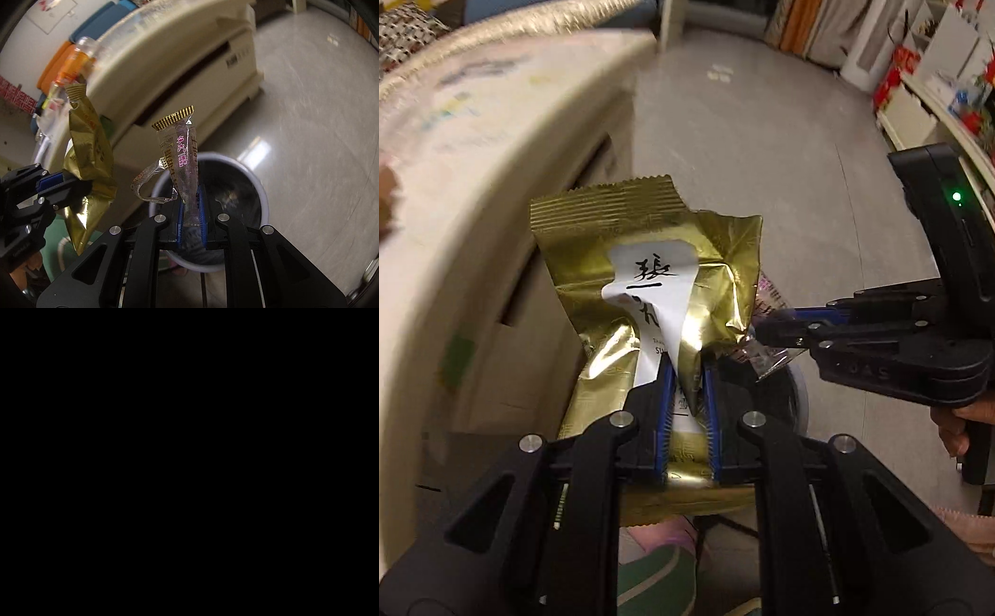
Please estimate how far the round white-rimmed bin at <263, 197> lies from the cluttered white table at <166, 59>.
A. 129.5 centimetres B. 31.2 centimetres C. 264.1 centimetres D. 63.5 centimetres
B
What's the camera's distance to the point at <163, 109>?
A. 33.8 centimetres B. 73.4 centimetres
A
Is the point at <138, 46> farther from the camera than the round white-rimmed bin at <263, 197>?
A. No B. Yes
A
